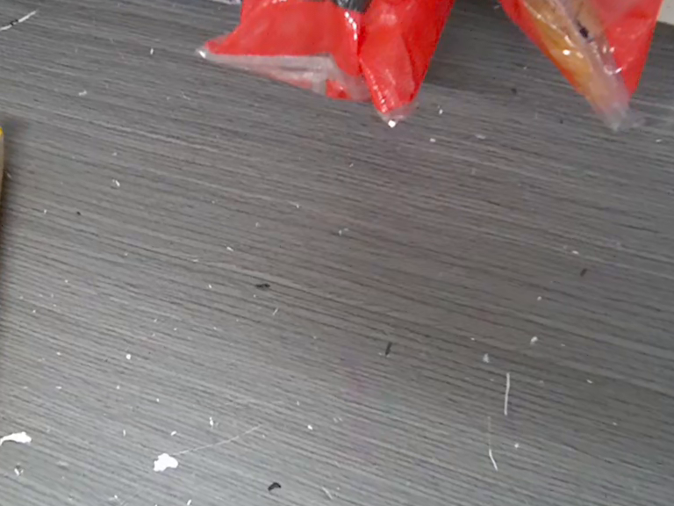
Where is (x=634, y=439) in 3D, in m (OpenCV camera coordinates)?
(0.118, 0.072, 0.262)

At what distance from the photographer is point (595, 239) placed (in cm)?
28.1

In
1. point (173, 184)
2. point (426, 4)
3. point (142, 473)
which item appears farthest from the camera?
point (173, 184)

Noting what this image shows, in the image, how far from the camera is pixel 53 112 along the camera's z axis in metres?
0.30

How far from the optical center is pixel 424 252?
28.0cm

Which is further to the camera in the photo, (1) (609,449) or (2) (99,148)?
(2) (99,148)

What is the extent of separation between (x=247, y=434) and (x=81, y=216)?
13.3 centimetres

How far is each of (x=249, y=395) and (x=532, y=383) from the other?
0.402ft

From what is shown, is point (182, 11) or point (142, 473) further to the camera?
point (182, 11)

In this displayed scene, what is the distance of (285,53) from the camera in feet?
0.68

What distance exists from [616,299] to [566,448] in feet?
0.21

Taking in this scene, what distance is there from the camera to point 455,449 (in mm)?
260

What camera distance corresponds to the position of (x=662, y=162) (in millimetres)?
290

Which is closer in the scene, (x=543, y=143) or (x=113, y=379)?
(x=113, y=379)

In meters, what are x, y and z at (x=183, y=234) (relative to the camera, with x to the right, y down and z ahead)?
(-0.078, -0.008, 0.283)

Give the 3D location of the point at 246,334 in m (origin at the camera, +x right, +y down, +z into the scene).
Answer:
(-0.045, 0.036, 0.272)

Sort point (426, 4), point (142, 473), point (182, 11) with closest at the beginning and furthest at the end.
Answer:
point (426, 4), point (142, 473), point (182, 11)

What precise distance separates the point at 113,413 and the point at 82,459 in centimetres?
2.4

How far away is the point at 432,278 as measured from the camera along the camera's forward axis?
0.28m

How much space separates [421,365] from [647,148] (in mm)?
137

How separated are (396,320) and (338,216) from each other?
2.09 inches

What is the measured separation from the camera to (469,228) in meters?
0.28

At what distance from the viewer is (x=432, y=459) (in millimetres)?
259
